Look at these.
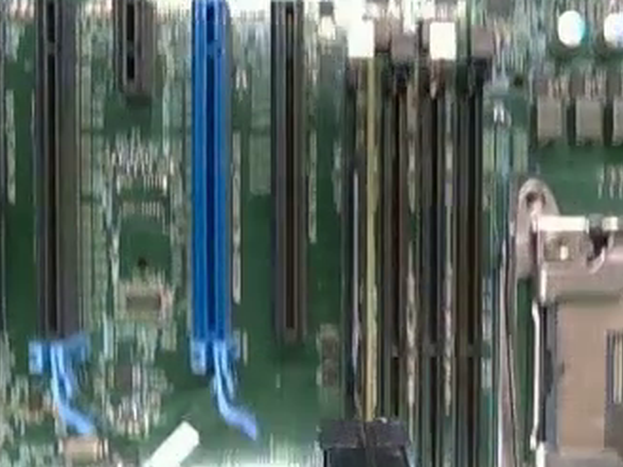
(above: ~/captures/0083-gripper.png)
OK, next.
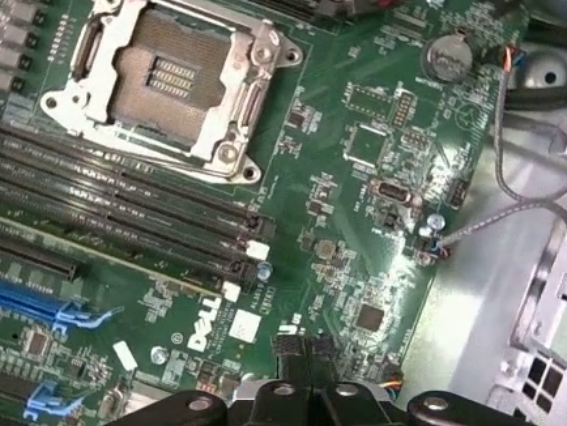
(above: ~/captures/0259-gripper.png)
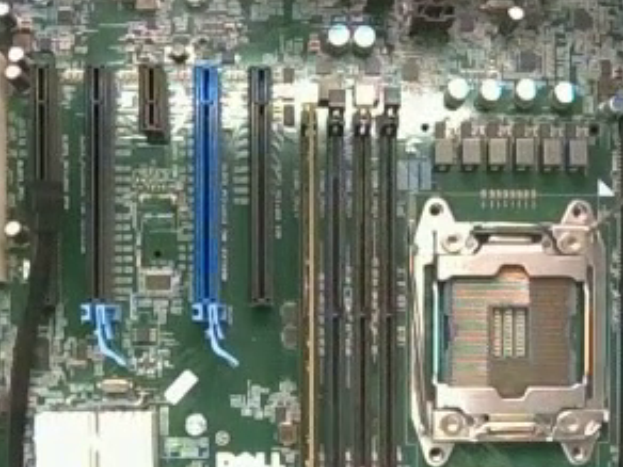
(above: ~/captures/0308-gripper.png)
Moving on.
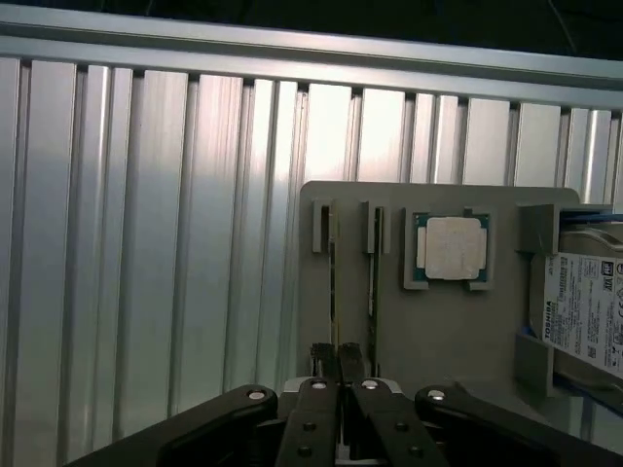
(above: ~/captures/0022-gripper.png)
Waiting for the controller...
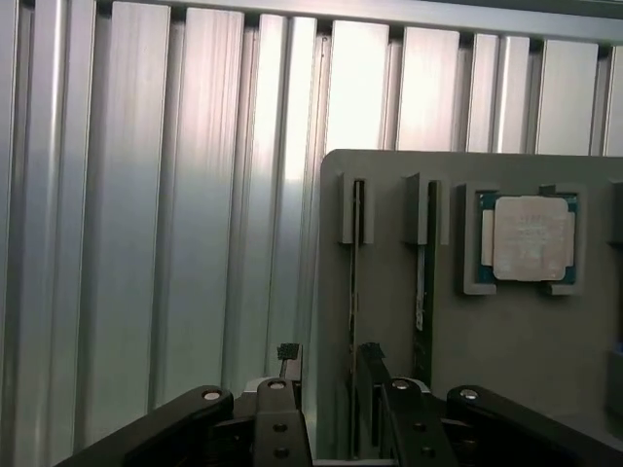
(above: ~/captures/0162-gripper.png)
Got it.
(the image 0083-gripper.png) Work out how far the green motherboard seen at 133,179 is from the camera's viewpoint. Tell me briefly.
Looks like 20.4 centimeters.
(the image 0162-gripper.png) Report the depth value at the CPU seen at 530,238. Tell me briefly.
19.1 centimeters, roughly.
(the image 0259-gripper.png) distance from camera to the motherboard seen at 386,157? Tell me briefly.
Close to 23.7 centimeters.
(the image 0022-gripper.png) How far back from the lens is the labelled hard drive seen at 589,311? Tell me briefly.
Around 21.4 centimeters.
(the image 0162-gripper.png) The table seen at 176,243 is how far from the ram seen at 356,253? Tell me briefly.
Estimated: 9.7 centimeters.
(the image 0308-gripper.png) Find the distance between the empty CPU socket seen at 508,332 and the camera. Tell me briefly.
I'd estimate 32.4 centimeters.
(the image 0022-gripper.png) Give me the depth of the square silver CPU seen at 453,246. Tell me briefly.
The depth is 26.1 centimeters.
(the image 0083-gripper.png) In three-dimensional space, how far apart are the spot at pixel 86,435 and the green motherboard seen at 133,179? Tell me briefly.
Estimated: 7.2 centimeters.
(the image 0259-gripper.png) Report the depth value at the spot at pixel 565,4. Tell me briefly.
Looks like 23.3 centimeters.
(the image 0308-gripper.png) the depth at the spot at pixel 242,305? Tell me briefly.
Depth: 32.7 centimeters.
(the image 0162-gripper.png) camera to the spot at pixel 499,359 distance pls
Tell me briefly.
Estimated at 20.5 centimeters.
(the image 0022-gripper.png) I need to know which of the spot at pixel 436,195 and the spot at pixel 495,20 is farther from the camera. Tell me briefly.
The spot at pixel 495,20 is further away.
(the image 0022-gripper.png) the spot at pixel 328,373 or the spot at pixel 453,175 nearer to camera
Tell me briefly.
The spot at pixel 328,373, I think.
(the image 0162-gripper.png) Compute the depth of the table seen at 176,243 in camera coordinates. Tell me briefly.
The camera is 20.6 centimeters from the table seen at 176,243.
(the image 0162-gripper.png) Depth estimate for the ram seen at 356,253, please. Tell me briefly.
I'd estimate 18.3 centimeters.
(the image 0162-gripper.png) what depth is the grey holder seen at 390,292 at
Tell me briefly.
20.2 centimeters, roughly.
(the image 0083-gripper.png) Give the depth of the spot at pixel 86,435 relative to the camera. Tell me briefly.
20.7 centimeters from the camera.
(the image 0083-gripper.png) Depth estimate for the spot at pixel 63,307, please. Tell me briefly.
Roughly 19.9 centimeters from the viewpoint.
